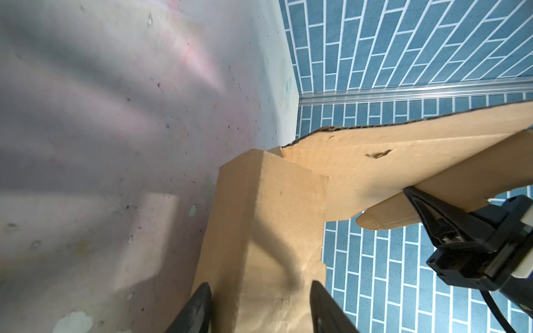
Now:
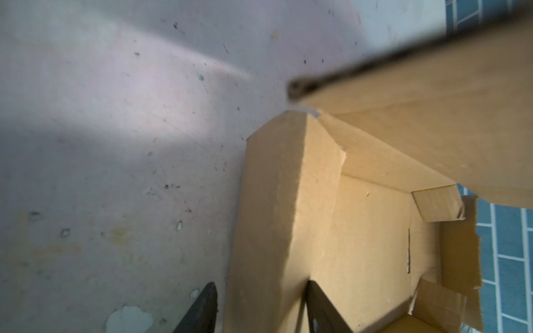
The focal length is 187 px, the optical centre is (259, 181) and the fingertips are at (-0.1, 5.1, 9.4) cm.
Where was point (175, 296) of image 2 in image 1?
[115, 300]
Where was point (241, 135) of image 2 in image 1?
[184, 171]
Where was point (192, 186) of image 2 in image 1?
[145, 208]
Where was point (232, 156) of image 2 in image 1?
[176, 187]
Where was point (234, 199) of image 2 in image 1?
[171, 220]
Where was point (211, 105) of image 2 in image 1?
[170, 148]
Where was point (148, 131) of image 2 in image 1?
[123, 161]
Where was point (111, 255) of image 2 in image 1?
[73, 265]
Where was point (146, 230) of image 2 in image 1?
[105, 243]
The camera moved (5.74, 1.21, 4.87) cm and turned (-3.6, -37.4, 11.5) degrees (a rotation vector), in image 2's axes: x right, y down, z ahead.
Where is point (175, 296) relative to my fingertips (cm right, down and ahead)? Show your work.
Match in image 1: (115, 300)
Lens distortion: small
Corrected for the turn = (115, 300) rotated by (3.6, 37.4, -11.5) degrees = (278, 274)
Parallax in x = 278 - 175 = 103 px
Pixels from centre = 278 - 259 = 19 px
Depth = (focal length · move right - pixels from centre · move ahead) / parallax = (187 · 5.74 - 19 · 4.87) / 103 = (1073.38 - 92.53) / 103 = 980.85 / 103 = 9.5 cm
Right of the camera ≈ -4.2 cm
Down from the camera ≈ 5.4 cm
From the fingertips = (right, down, depth) - fingertips = (-4.2, 5.4, 9.5) - (-0.1, 5.1, 9.4) = (-4.1, 0.3, 0.1) cm
Between the fingers? maybe
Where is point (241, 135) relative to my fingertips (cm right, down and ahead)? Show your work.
Match in image 1: (184, 171)
Lens distortion: small
Corrected for the turn = (184, 171) rotated by (3.6, 37.4, -11.5) degrees = (308, 162)
Parallax in x = 308 - 241 = 67 px
Pixels from centre = 308 - 259 = 49 px
Depth = (focal length · move right - pixels from centre · move ahead) / parallax = (187 · 5.74 - 49 · 4.87) / 67 = (1073.38 - 238.63) / 67 = 834.75 / 67 = 12.5 cm
Right of the camera ≈ -1.2 cm
Down from the camera ≈ -2.9 cm
From the fingertips = (right, down, depth) - fingertips = (-1.2, -2.9, 12.5) - (-0.1, 5.1, 9.4) = (-1.1, -8.0, 3.1) cm
Between the fingers? no
